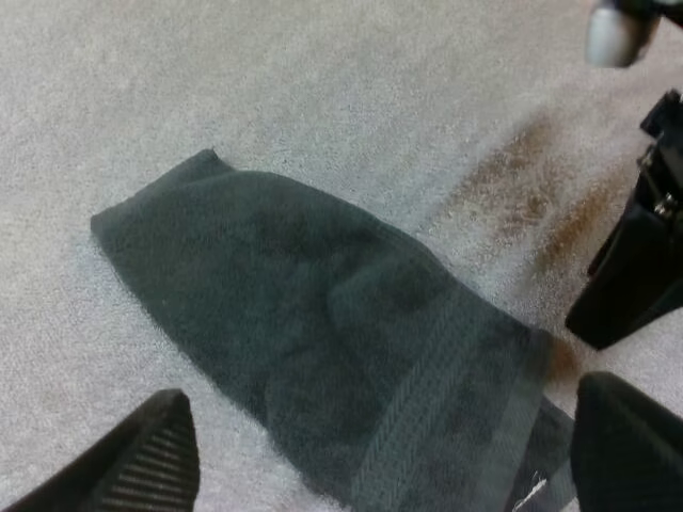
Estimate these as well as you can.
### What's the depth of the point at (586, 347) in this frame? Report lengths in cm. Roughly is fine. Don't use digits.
Thirty-eight centimetres.

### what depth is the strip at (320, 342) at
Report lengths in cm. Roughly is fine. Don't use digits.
Thirty-seven centimetres.

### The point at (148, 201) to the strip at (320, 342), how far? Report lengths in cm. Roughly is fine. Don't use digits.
Fifteen centimetres.

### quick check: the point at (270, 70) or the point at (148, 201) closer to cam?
The point at (148, 201).

